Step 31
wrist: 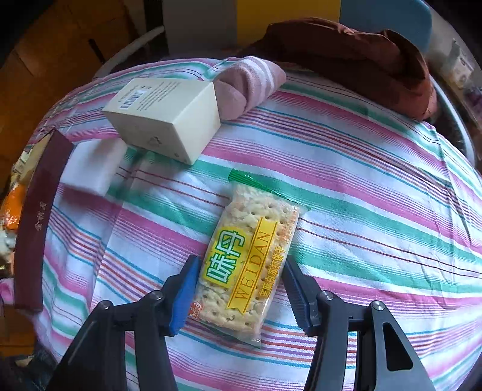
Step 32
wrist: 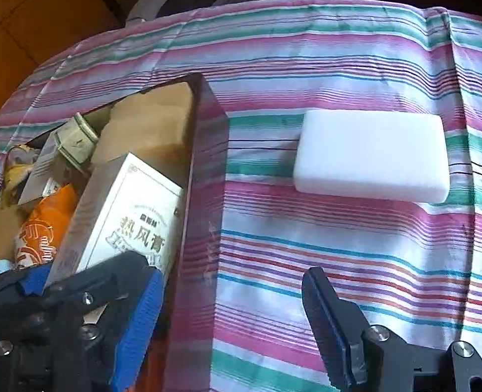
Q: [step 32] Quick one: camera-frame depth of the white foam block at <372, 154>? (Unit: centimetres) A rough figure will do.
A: 17
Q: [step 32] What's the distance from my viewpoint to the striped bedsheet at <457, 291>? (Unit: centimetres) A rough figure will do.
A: 14
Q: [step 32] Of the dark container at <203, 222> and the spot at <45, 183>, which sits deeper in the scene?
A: spot at <45, 183>
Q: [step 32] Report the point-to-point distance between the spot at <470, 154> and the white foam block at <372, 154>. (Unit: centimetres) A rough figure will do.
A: 8
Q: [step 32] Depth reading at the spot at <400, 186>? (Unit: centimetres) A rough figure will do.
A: 16
